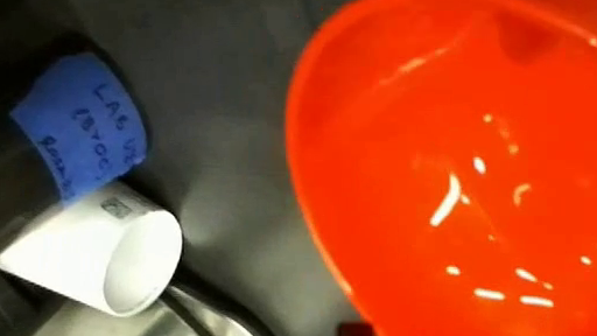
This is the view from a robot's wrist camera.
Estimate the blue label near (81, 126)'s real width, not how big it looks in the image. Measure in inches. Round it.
Maybe 2 inches.
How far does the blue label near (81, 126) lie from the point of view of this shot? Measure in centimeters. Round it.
Close to 35 centimeters.
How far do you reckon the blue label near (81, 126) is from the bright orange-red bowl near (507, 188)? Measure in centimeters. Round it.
roughly 20 centimeters
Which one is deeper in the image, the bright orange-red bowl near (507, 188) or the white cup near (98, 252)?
Looks like the white cup.
